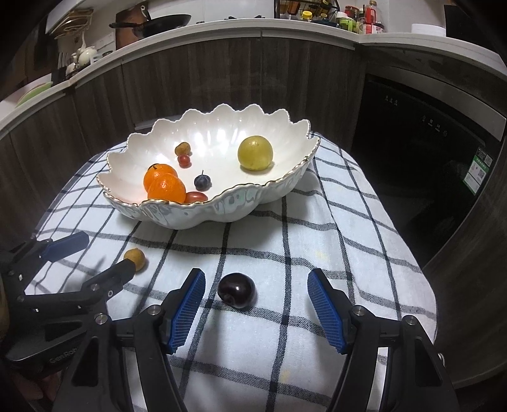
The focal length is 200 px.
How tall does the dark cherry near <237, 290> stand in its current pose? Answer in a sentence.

It stands 0.020 meters high.

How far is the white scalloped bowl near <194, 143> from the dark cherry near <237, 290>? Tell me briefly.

Around 0.281 meters.

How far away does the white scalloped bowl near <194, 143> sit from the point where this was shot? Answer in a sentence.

I'd estimate 0.319 meters.

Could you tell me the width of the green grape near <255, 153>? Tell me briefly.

About 0.046 meters, judging by the image.

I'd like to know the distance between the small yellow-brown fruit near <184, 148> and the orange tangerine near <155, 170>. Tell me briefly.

Looks like 0.097 meters.

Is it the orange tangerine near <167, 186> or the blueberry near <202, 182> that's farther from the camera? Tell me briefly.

Looks like the blueberry.

